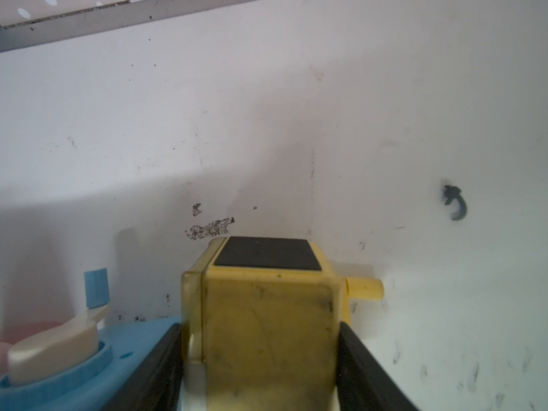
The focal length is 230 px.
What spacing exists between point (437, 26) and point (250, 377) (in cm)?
21.2

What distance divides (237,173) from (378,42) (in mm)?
121

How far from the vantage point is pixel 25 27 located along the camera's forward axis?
0.178 meters

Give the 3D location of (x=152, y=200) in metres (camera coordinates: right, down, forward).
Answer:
(-0.081, -0.003, 0.147)

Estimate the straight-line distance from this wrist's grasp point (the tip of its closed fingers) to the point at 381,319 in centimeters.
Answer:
8.2

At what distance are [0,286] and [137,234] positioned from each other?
0.332 feet

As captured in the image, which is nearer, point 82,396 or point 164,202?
point 82,396

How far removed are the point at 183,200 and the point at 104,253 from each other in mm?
62

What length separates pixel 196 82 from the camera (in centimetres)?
15.4

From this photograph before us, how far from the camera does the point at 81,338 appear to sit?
0.271 ft

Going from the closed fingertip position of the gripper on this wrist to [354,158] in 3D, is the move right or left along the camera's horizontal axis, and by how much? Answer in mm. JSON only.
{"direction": "right", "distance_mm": 56}

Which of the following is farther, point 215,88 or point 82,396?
point 215,88

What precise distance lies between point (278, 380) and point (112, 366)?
6.3 cm

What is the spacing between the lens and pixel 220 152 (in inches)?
5.88

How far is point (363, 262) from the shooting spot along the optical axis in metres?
0.142

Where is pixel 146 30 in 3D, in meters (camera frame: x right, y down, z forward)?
(-0.092, -0.117, 0.158)

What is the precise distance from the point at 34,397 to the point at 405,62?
229 mm

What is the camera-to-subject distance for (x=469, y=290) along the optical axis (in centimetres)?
14.0

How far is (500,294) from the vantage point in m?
0.139

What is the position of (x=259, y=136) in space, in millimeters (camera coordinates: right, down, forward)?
(-10, -42, 150)

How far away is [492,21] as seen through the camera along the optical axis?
15.3 centimetres

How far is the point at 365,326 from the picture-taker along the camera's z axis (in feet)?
0.456

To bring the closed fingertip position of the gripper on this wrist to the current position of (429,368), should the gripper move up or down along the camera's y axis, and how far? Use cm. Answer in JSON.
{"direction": "down", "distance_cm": 3.6}

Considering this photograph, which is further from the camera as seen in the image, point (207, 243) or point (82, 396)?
point (207, 243)

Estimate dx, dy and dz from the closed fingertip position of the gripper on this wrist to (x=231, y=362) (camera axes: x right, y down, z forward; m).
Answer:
(-0.010, 0.003, -0.013)
